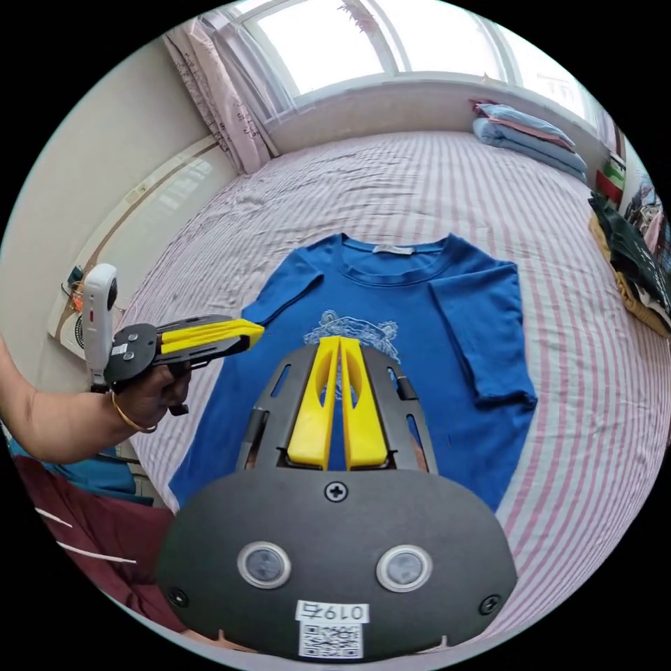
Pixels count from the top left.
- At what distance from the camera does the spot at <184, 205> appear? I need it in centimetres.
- 93.1 cm
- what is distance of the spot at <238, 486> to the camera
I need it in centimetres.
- 4.2 cm
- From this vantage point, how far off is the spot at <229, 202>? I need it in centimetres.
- 85.8 cm
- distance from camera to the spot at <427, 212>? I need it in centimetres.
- 33.2 cm
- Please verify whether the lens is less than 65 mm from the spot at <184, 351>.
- No
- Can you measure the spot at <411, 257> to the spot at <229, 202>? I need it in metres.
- 1.145 m
